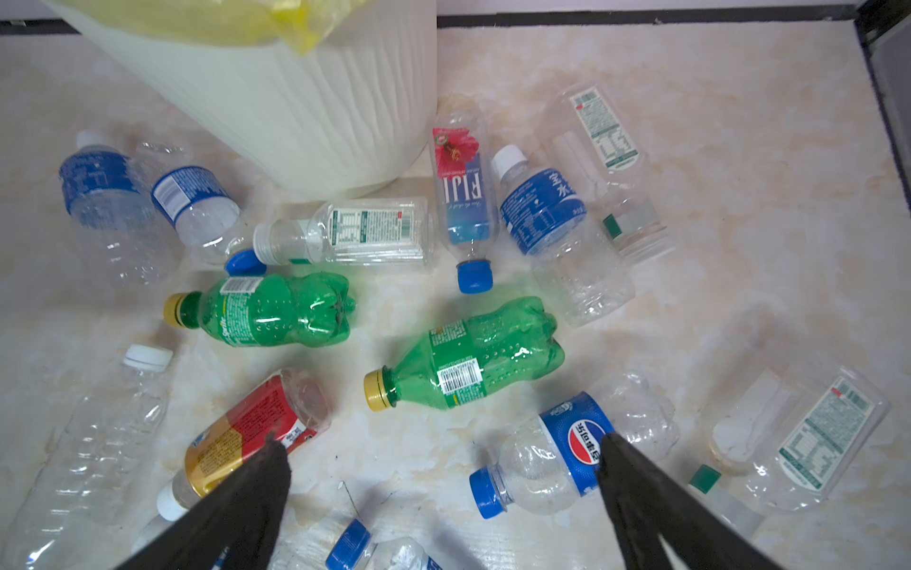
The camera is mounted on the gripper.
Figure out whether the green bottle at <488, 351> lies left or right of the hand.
Right
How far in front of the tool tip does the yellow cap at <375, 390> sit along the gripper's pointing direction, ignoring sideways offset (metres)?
0.125 metres
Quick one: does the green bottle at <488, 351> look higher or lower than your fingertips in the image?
Higher
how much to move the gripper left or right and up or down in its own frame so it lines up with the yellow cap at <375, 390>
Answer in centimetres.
5.1 centimetres to the left and 10.6 centimetres down
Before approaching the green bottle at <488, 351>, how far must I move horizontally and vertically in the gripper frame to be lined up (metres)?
0.038 metres to the right and 0.072 metres down
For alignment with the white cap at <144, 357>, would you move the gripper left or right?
Left
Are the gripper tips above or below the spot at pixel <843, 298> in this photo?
Below
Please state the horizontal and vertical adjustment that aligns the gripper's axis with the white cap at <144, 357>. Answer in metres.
0.264 metres to the left and 0.106 metres down
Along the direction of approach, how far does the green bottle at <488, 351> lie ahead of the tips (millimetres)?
129 millimetres
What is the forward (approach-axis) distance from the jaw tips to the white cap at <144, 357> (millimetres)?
164 millimetres
